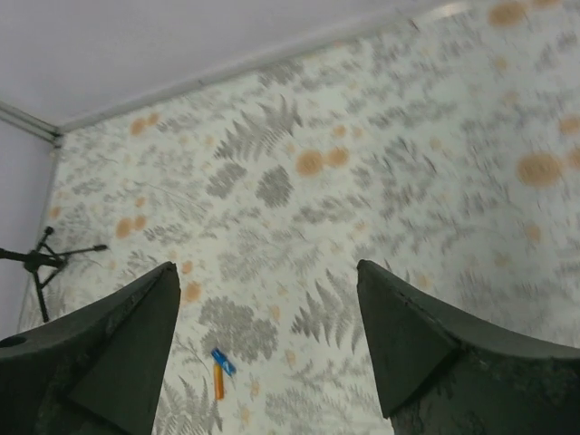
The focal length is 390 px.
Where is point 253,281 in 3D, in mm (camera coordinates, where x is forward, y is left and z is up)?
(529, 50, -86)

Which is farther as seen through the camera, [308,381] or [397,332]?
[308,381]

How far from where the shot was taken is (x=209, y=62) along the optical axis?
660 mm

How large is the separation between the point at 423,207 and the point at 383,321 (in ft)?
1.193

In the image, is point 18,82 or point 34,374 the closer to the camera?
point 34,374

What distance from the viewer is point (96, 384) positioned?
0.078 m

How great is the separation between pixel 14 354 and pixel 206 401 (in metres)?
0.504

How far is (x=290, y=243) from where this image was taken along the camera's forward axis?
51.9 centimetres

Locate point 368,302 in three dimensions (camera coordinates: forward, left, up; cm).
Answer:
(13.5, -2.7, -2.9)

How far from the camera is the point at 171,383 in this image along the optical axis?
540 mm

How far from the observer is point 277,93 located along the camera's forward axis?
0.603 metres

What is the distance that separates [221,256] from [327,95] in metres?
0.274

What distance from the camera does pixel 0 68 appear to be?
0.692m

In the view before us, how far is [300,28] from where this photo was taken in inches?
23.05

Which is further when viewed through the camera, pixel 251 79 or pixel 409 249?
pixel 251 79

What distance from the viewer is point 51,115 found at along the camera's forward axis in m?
0.846

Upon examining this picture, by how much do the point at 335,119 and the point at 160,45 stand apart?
31.9cm
